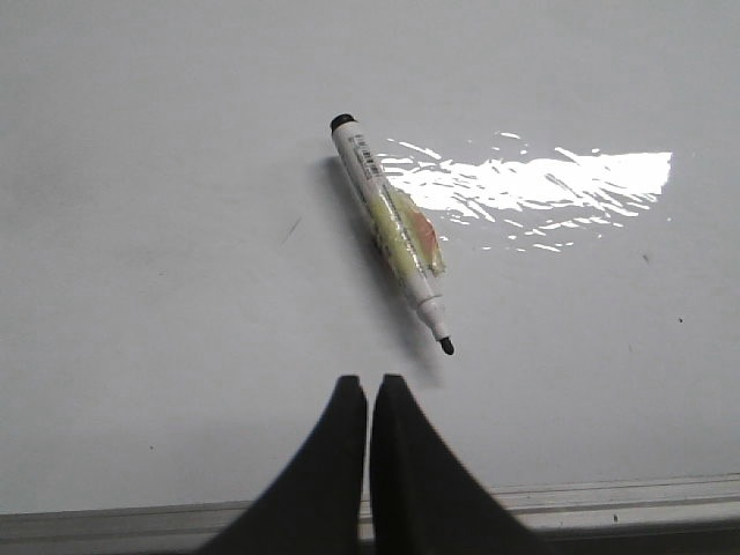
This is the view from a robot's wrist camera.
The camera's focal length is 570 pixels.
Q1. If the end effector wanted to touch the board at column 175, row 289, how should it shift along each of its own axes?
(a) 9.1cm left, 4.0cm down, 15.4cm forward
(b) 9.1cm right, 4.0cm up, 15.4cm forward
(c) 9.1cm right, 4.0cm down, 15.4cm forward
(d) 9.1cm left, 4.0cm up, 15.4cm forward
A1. a

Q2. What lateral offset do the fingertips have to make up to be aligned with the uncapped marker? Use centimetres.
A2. 1.2cm right

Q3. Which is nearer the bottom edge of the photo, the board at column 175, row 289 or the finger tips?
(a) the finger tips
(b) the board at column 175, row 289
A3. a

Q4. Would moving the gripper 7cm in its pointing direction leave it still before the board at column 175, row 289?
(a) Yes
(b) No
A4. a

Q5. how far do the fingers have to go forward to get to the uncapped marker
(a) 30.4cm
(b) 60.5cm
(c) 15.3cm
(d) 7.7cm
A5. c

